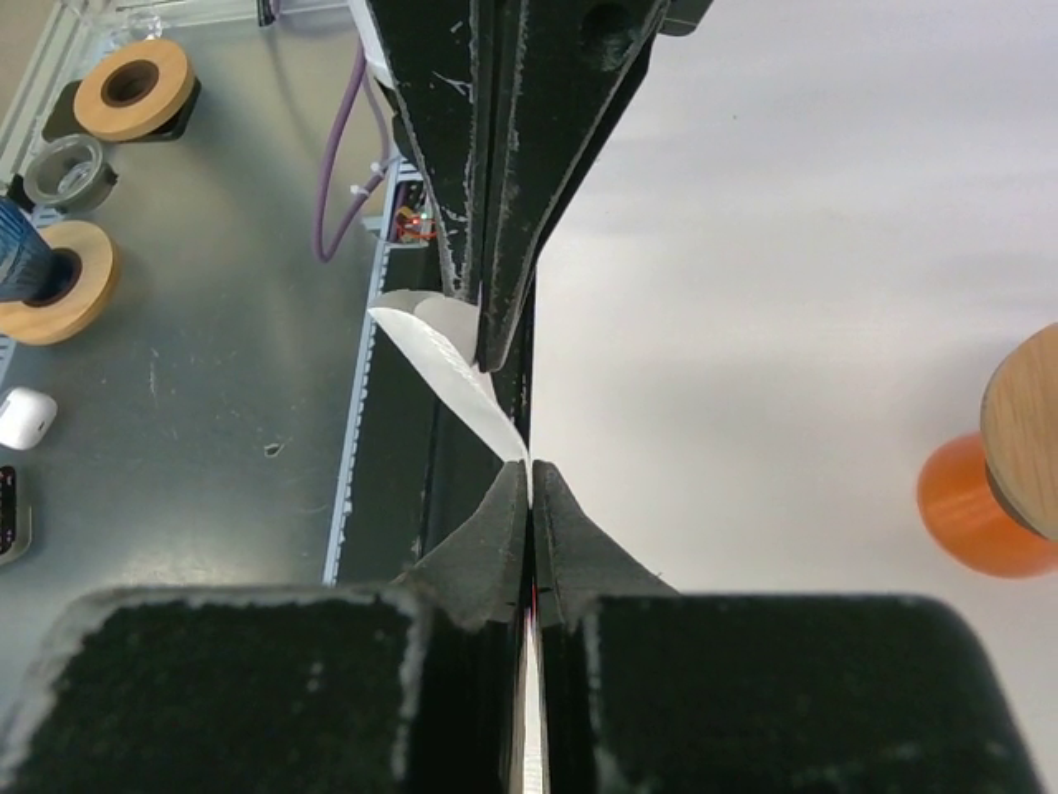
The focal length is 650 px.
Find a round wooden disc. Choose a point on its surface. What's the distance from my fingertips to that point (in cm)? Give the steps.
Where the fingertips would meet: pixel (531, 475), depth ≈ 14.9 cm
Round wooden disc: pixel (141, 83), depth ≈ 63.6 cm
Ahead = object depth - fingertip depth = 63.6 - 14.9 = 48.7 cm
Right of the fingertips ≈ -39.2 cm
Down from the fingertips ≈ -33.4 cm
Distance = sqrt(ahead^2 + right^2 + down^2) = sqrt(48.7^2 + (-39.2)^2 + (-33.4)^2) = 70.9 cm
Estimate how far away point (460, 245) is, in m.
0.12
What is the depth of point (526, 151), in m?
0.11
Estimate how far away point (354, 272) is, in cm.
54.5
